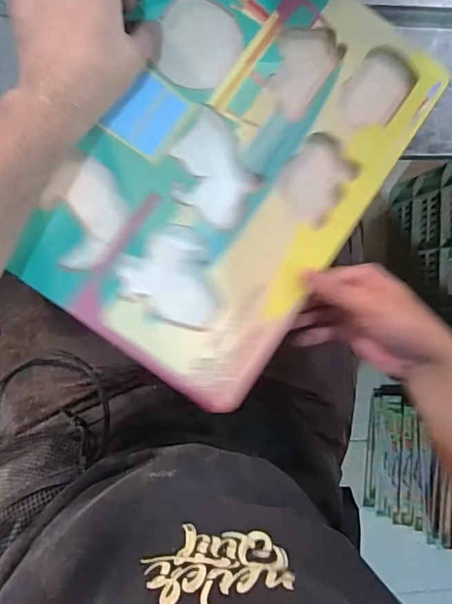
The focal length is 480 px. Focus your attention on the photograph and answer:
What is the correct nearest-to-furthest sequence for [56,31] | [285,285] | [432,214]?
[56,31]
[285,285]
[432,214]

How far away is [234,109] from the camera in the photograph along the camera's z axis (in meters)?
0.377

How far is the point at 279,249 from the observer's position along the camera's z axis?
38.9 centimetres

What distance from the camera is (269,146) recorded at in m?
0.385

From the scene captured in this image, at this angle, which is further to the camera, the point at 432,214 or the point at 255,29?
the point at 432,214

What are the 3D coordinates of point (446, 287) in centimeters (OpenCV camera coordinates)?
(35.1, -2.7, 78.0)

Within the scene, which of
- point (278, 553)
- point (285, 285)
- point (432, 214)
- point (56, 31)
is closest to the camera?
point (56, 31)

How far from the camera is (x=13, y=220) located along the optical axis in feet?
0.942

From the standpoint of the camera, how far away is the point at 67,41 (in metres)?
0.279

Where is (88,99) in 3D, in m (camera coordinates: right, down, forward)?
(-0.088, -0.131, 0.292)

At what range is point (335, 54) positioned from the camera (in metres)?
0.387

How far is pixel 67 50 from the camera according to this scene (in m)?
0.279

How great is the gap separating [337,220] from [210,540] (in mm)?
256

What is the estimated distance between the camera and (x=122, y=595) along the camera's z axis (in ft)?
0.884

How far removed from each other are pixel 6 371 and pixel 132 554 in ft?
0.905

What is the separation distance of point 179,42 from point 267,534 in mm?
384

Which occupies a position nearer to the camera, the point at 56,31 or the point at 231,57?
the point at 56,31

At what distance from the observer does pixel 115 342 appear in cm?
37.4

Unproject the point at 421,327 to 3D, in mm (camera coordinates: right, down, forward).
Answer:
(149, 18, 378)

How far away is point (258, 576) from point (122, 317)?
194 mm

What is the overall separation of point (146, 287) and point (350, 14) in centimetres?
28.3

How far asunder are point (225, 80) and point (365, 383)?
73.4cm
